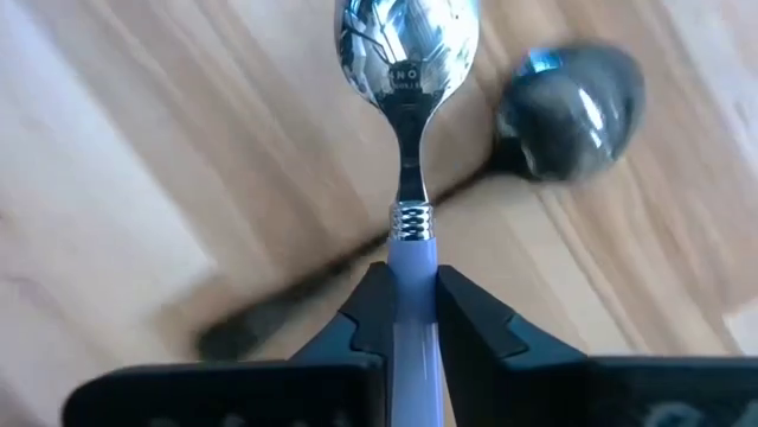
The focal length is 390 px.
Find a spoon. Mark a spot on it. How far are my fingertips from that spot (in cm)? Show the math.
Where the fingertips would meet: pixel (423, 279), depth ≈ 10.9 cm
Spoon: pixel (572, 106), depth ≈ 11.7 cm
Ahead = object depth - fingertip depth = 11.7 - 10.9 = 0.8 cm
Right of the fingertips ≈ 4.6 cm
Down from the fingertips ≈ -5.1 cm
Straight-line distance = √(ahead² + right² + down²) = √(0.8² + 4.6² + (-5.1)²) = 6.9 cm
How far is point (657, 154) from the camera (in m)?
0.13
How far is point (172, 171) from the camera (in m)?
0.13
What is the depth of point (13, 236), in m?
0.13
